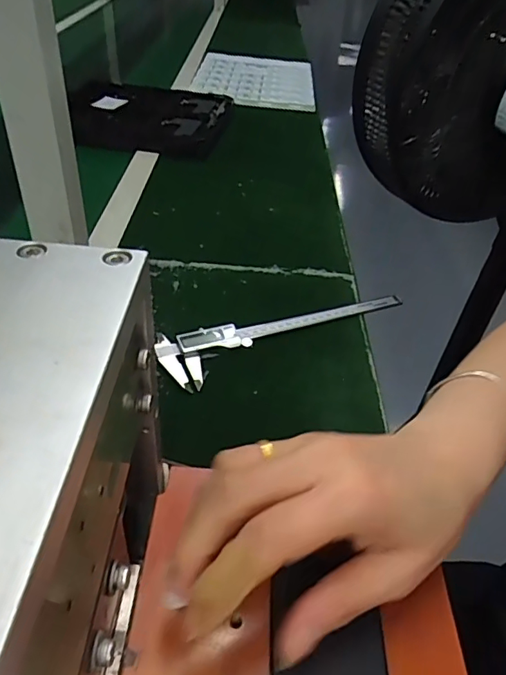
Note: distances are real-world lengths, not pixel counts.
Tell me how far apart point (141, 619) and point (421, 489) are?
128 millimetres

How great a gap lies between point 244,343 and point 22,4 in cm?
32.1

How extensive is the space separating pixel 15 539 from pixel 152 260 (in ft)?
1.76

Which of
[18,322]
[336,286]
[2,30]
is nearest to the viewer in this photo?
[18,322]

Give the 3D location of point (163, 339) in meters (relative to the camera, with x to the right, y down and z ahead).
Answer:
(-0.088, 0.002, 0.498)

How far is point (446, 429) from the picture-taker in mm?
257

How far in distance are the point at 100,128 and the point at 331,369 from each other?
0.68m

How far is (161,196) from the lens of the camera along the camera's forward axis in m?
0.72

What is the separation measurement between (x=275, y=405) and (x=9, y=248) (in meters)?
0.32

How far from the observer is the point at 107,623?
7.45 inches

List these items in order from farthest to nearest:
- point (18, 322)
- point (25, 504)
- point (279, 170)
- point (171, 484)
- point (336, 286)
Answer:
point (279, 170)
point (336, 286)
point (171, 484)
point (18, 322)
point (25, 504)

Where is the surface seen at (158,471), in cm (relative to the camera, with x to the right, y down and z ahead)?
(-5.0, 7.0, 26.6)

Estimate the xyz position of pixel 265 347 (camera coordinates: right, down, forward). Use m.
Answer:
(0.013, 0.010, 0.507)

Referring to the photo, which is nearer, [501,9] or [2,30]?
[2,30]

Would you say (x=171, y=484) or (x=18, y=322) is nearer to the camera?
(x=18, y=322)

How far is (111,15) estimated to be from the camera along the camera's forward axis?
2000mm

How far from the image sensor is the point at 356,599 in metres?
0.20

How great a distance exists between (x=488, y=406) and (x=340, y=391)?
202mm

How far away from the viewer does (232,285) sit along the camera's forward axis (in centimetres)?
59.3

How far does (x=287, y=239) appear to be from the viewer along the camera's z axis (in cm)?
72.1

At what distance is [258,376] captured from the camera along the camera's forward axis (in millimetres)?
478

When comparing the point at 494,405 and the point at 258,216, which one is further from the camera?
the point at 258,216

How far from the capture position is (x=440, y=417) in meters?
0.27
